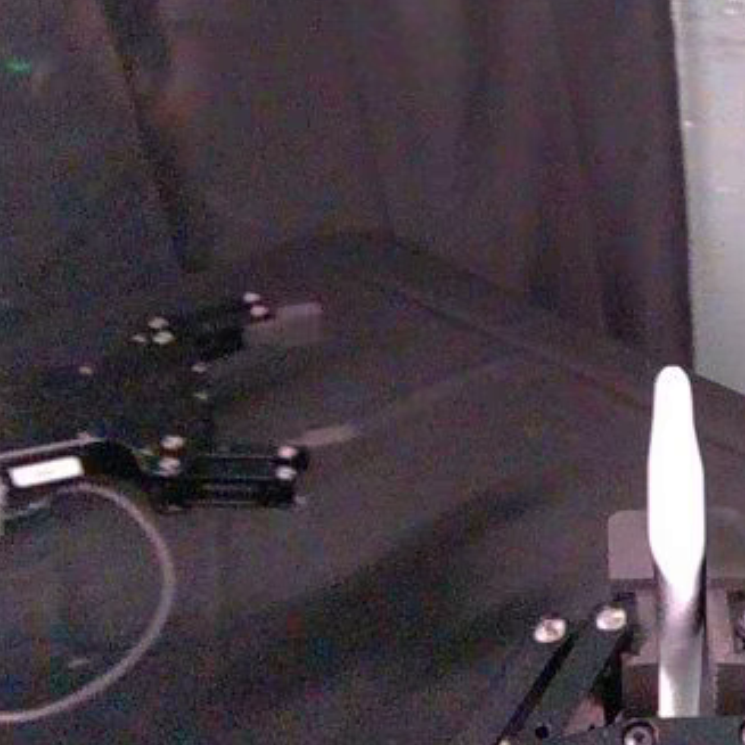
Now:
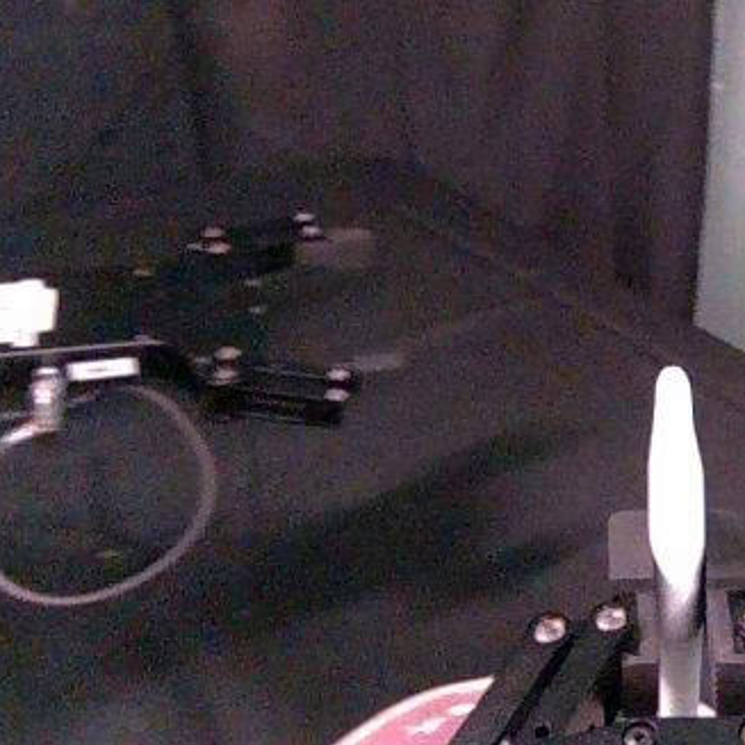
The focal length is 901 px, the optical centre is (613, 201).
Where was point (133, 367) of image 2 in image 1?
[76, 467]
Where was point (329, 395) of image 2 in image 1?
[278, 474]
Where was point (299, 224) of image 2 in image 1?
[248, 305]
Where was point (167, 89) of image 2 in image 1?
[134, 184]
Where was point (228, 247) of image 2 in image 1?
[173, 336]
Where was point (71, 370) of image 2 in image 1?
[15, 476]
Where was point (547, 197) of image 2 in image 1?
[528, 252]
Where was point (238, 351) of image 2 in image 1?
[182, 440]
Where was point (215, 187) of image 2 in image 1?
[194, 278]
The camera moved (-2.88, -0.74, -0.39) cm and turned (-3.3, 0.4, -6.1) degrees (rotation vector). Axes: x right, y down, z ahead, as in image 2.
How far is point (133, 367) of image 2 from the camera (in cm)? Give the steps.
In image 1: (76, 467)
Lens distortion: small
With the camera's turn undone = (76, 467) rotated by (3.3, -0.4, 6.1) degrees = (52, 355)
Parallax in x = 52 - 133 = -81 px
Pixels from centre = 52 - 613 = -561 px
Depth = (focal length * move right - pixels from centre * move ahead) / parallax = (901 * (-2.88) - (-561) * (-0.39)) / (-81) = (-2594.88 - 218.79) / (-81) = -2813.67 / (-81) = 34.7 cm
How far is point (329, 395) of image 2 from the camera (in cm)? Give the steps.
In image 1: (278, 474)
Lens distortion: small
With the camera's turn undone = (278, 474) rotated by (3.3, -0.4, 6.1) degrees = (252, 382)
Parallax in x = 252 - 329 = -77 px
Pixels from centre = 252 - 613 = -361 px
Depth = (focal length * move right - pixels from centre * move ahead) / parallax = (901 * (-2.88) - (-361) * (-0.39)) / (-77) = (-2594.88 - 140.79) / (-77) = -2735.67 / (-77) = 35.5 cm
